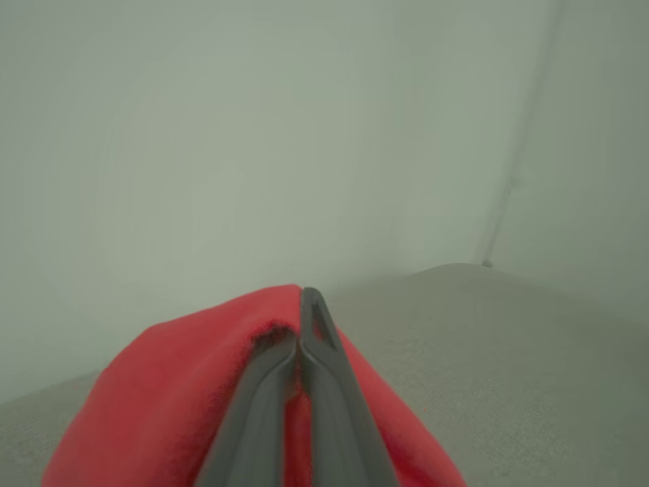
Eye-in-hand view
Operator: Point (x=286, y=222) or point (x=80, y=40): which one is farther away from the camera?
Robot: Point (x=286, y=222).
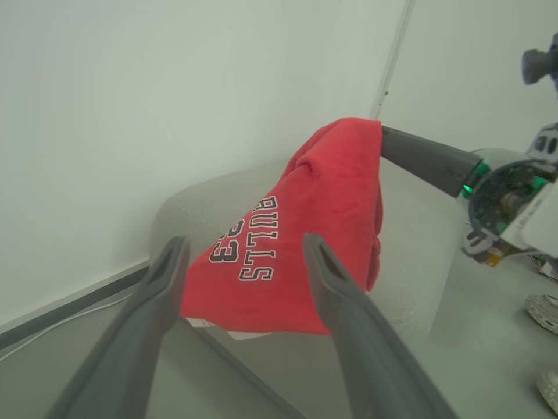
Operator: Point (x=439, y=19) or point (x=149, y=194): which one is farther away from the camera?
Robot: Point (x=439, y=19).
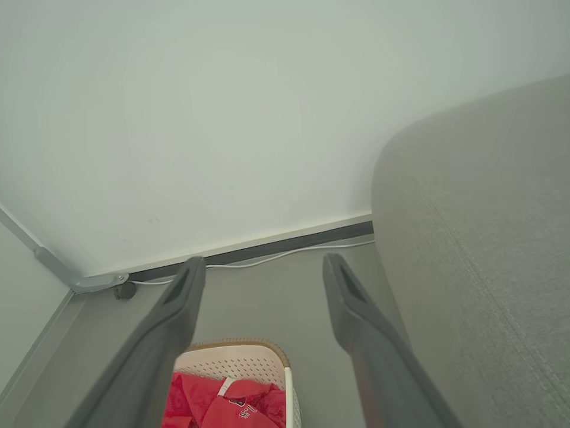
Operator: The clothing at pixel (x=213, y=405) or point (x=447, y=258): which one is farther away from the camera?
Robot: The clothing at pixel (x=213, y=405).
